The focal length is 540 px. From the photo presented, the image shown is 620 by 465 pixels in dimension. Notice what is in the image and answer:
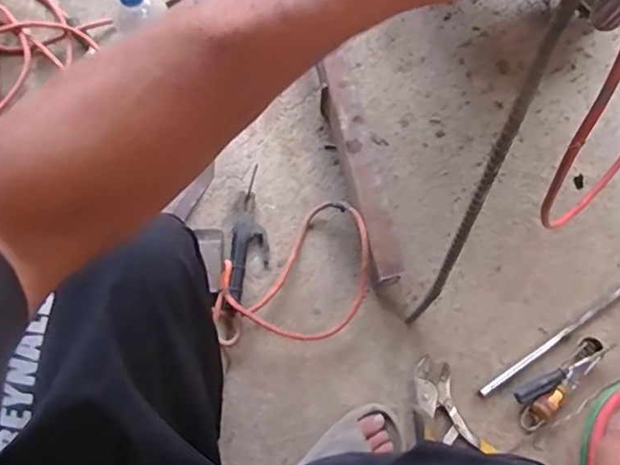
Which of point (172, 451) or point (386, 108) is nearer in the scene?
point (172, 451)

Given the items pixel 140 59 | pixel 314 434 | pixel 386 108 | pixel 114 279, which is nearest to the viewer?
pixel 140 59

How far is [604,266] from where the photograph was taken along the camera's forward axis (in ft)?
2.953

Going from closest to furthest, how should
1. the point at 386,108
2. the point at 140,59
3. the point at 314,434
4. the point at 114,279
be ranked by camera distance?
the point at 140,59
the point at 114,279
the point at 314,434
the point at 386,108

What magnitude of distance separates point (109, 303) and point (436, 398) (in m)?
0.555

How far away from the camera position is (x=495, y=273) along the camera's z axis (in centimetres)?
89.1

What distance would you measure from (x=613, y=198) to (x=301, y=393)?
2.067ft

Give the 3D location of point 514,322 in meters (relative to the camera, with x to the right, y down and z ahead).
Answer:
(0.336, 0.147, 0.872)

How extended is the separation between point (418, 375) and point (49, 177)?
68.6 centimetres

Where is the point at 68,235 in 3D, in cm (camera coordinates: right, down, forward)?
(-12.8, 0.1, 29.9)

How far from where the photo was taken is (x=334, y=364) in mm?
864

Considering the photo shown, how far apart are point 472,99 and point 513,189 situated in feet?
0.599

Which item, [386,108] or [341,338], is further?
[386,108]

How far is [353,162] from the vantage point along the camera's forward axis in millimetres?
845

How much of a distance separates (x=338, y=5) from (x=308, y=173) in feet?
2.217

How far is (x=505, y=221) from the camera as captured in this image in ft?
2.959

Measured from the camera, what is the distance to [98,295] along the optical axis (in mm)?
456

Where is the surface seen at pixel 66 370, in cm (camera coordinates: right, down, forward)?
(-19.1, 10.8, 44.7)

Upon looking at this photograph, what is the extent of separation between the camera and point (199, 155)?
0.303 meters

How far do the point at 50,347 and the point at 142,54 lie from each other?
29.4cm

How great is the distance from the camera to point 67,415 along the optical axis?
444 millimetres

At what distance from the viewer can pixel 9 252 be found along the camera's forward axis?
283 mm

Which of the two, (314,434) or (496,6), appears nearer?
(314,434)
